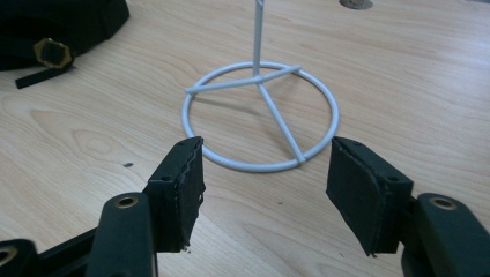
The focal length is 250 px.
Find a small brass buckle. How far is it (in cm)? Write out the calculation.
Pixel: (45, 42)
Endpoints: (46, 66), (57, 43)
Apparent size = √((57 - 46)² + (66 - 43)²) = 25 px
Real size ≈ 2.6 cm
Distance = focal length × real size / apparent size = 250 × 2.6 / 25 = 26.0 cm
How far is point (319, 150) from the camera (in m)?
0.19
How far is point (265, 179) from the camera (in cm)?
17.8
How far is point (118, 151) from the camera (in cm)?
19.7
